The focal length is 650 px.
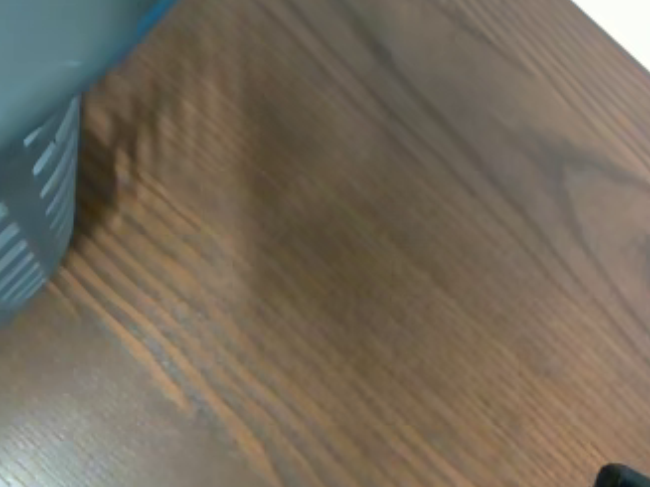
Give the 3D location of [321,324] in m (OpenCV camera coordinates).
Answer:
(-0.003, 0.044, 0.350)

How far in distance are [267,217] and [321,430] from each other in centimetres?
11.8

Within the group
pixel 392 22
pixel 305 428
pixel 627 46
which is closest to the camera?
pixel 305 428

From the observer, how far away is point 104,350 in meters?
0.32

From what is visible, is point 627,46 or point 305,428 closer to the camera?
point 305,428

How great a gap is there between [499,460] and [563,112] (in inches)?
8.51

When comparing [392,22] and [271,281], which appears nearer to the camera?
[271,281]

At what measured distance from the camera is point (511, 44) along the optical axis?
1.381 feet

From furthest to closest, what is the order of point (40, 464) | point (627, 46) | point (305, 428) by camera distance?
point (627, 46) → point (305, 428) → point (40, 464)

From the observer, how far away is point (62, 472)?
0.983 feet

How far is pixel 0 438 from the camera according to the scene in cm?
29.6

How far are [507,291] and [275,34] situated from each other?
0.659 feet

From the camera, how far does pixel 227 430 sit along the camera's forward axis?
32.4 cm

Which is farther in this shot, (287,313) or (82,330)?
(287,313)

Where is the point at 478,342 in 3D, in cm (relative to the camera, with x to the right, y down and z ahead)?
(8.5, 5.6, 37.1)

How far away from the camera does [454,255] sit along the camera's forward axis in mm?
379

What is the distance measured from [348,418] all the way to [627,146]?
0.25 m

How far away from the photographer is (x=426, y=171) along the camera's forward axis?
387mm

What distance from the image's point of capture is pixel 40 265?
0.24 meters

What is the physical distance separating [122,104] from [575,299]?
0.28 meters

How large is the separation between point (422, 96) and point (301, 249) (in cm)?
12.2

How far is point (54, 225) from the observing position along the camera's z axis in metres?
0.21

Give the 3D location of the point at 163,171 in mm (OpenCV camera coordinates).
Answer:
(-88, -39, 346)
